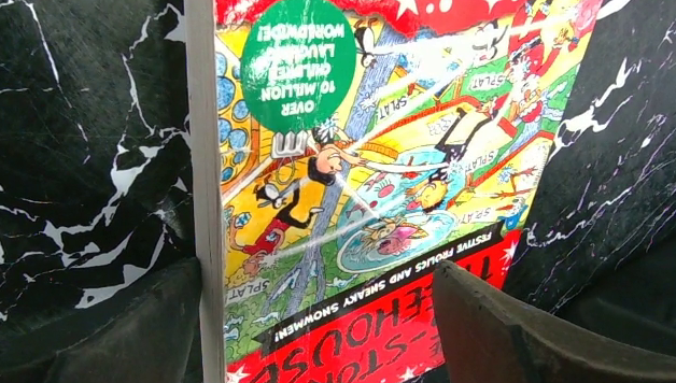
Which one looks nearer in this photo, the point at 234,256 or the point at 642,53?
the point at 234,256

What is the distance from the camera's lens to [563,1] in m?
0.144

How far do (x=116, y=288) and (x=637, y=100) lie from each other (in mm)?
238

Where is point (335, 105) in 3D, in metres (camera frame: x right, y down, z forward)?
(-0.001, -0.021, 0.118)

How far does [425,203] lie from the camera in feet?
0.506

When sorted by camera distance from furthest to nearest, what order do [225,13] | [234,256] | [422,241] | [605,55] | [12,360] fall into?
[605,55] → [422,241] → [234,256] → [225,13] → [12,360]

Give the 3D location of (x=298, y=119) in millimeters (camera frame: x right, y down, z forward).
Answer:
(-10, -17, 114)

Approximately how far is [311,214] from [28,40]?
7.9 cm

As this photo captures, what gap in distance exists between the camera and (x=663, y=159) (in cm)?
26.6

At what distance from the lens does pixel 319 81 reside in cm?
11.2

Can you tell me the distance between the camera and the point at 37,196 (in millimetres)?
115

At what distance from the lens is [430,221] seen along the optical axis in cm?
16.0

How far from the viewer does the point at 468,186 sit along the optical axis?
162 mm

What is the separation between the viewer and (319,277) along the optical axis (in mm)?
144

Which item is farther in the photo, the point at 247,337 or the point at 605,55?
the point at 605,55

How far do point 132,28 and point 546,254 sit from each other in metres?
0.227

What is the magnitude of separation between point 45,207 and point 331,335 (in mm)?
96

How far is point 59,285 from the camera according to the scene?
128 millimetres

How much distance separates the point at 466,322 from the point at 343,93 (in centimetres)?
6.4

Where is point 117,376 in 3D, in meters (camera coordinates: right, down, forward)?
(-0.043, 0.036, 0.086)

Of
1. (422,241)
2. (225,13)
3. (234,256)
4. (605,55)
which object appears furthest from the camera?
(605,55)

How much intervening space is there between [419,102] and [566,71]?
6.3 cm
